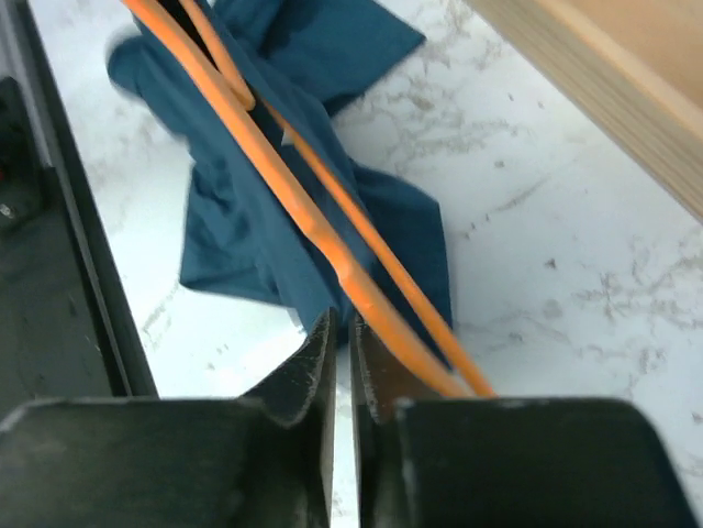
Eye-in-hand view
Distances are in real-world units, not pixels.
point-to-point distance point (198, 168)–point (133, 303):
5 in
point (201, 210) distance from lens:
14 in
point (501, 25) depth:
14 in
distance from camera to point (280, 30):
16 in
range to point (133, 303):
14 in
